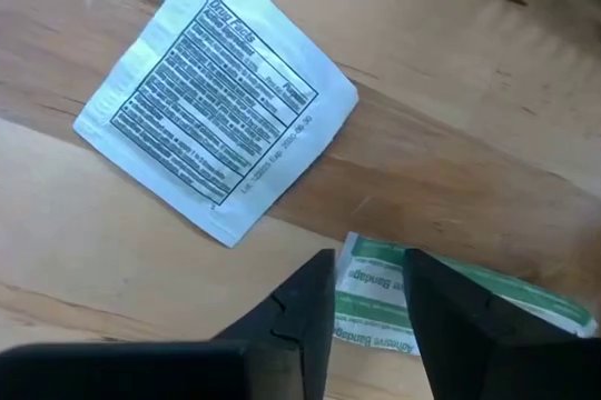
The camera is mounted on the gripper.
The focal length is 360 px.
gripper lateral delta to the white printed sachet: 4 centimetres to the left.
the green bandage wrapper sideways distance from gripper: 6 centimetres to the right.
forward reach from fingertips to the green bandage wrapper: 1 centimetre.
